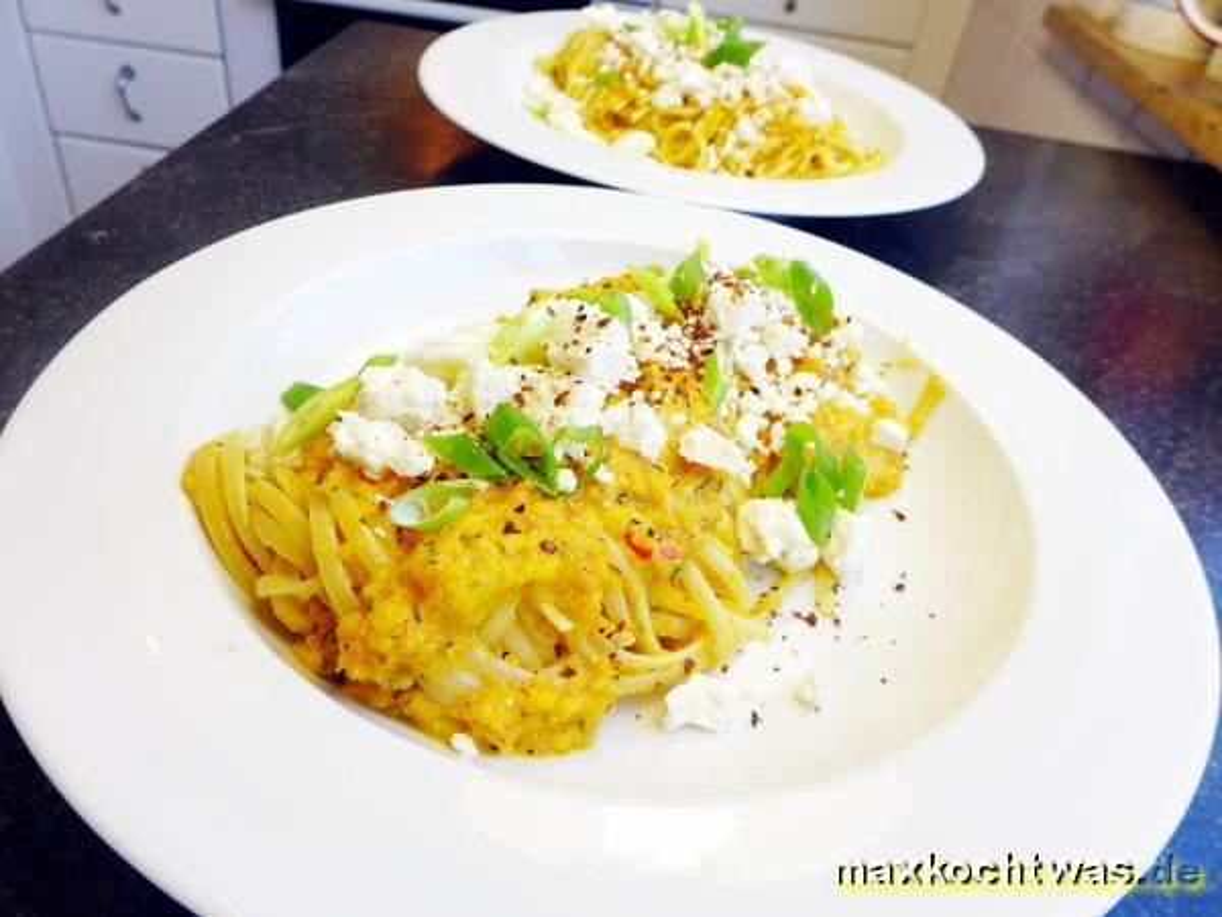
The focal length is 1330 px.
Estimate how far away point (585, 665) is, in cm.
35.3
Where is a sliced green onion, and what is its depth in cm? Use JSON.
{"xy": [432, 506], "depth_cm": 34.9}
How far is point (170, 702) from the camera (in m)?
0.29
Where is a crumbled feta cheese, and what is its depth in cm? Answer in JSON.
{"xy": [379, 447], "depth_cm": 35.6}
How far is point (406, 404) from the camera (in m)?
0.37
